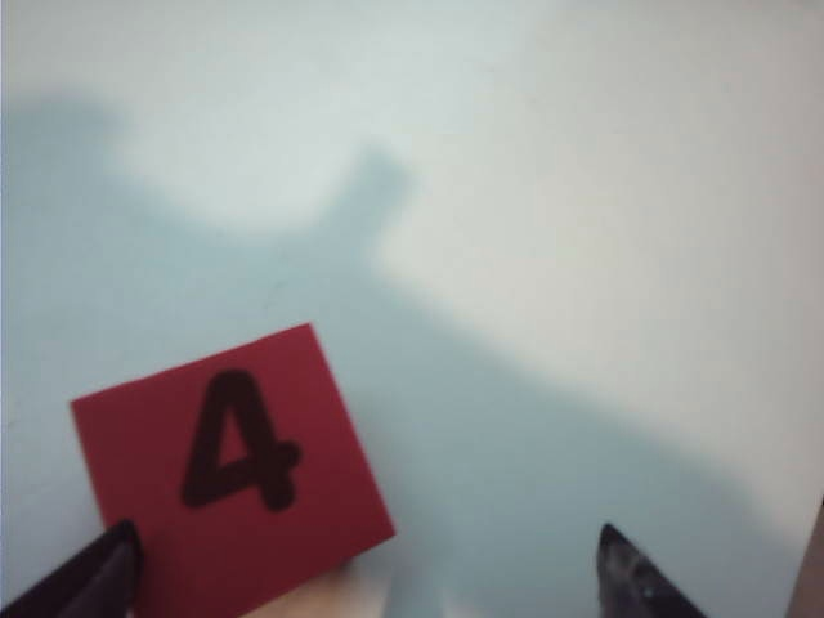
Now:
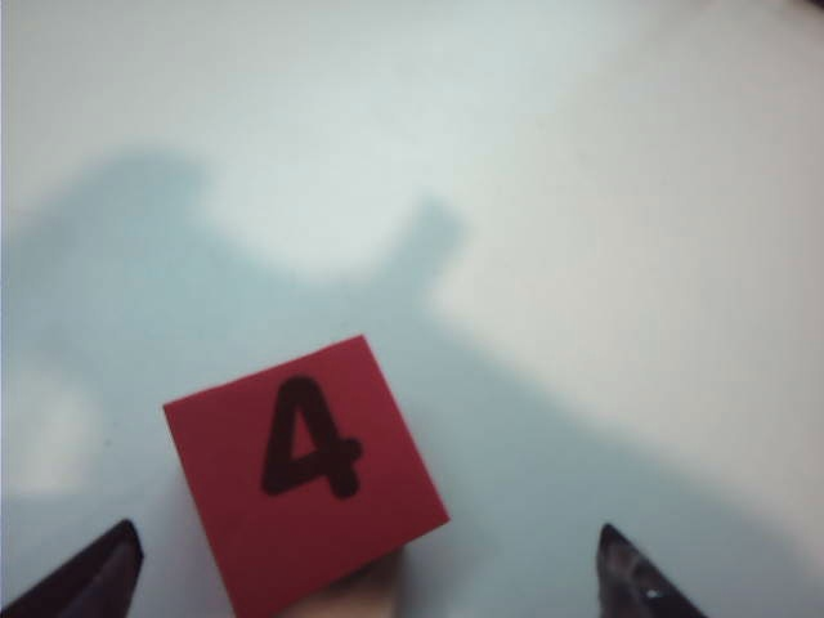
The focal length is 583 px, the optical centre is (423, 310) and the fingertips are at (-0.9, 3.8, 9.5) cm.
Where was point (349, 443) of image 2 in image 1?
[286, 447]
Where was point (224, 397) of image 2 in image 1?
[142, 393]
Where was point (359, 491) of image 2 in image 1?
[295, 502]
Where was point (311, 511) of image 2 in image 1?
[239, 527]
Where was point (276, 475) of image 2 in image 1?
[199, 486]
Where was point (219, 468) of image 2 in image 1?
[134, 476]
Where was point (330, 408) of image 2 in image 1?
[264, 405]
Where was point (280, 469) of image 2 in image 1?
[204, 478]
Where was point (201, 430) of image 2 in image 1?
[114, 433]
